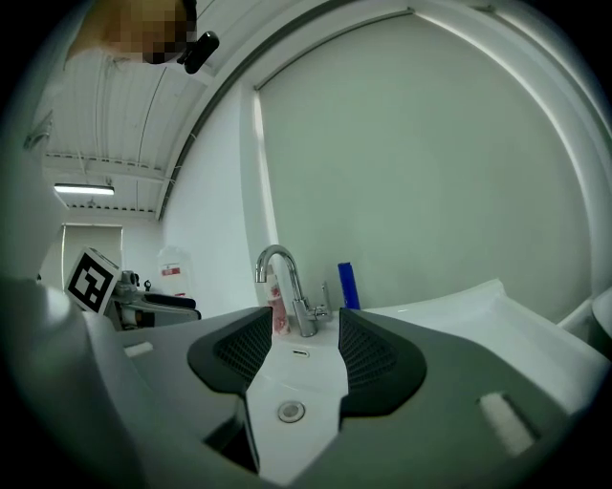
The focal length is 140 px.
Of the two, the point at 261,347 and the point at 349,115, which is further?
the point at 349,115

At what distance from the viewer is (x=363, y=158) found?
492mm

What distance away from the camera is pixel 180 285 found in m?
1.016

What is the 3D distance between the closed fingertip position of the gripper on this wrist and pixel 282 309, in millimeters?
330

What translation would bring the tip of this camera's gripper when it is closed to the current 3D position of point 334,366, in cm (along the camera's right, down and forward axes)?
(6.8, 23.1, 15.3)

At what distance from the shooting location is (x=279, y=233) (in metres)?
0.705

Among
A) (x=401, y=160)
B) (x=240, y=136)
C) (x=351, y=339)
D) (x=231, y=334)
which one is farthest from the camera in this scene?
(x=240, y=136)

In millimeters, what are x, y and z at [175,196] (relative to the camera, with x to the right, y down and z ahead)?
(-1953, -646, 1662)

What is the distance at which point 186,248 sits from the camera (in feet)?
3.711

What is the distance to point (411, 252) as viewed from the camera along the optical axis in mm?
410

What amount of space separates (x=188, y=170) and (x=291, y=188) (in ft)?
4.963

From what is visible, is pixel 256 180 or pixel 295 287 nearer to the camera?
pixel 295 287

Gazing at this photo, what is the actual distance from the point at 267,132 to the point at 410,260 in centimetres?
103.8

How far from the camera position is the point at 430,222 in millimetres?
377

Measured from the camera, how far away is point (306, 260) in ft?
2.038

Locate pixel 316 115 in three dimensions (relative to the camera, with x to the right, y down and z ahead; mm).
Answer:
(52, -634, 599)

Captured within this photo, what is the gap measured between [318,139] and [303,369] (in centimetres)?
85.3

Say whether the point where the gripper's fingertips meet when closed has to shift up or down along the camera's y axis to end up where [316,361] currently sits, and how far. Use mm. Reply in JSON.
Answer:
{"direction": "down", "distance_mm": 237}

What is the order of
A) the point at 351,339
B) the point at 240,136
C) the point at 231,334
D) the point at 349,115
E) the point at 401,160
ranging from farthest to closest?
the point at 240,136 → the point at 349,115 → the point at 401,160 → the point at 351,339 → the point at 231,334

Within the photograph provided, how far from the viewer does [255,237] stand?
2.072 ft

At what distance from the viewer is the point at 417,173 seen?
0.394m

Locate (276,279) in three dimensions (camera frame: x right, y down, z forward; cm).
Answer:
(-8.9, 11.9, 41.8)

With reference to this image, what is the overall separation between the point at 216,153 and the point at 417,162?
45.95 inches

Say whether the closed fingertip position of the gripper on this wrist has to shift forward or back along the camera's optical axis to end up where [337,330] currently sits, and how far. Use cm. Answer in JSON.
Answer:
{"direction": "forward", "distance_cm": 23.8}

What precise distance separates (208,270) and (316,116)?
3.576 feet

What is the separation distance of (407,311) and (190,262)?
1466 millimetres

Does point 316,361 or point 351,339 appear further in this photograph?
point 316,361
